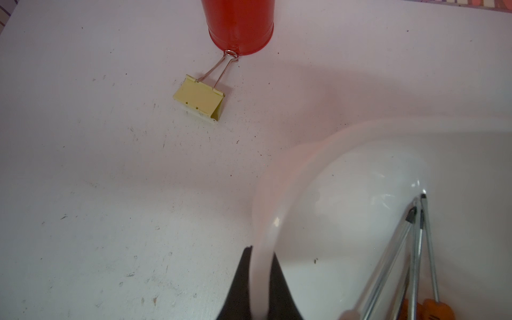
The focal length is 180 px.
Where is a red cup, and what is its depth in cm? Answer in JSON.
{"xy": [239, 20], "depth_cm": 20.4}
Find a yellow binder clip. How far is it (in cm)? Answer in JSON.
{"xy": [201, 98], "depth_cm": 20.2}
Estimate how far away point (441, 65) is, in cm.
24.0
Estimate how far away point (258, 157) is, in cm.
21.0
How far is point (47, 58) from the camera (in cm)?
24.3
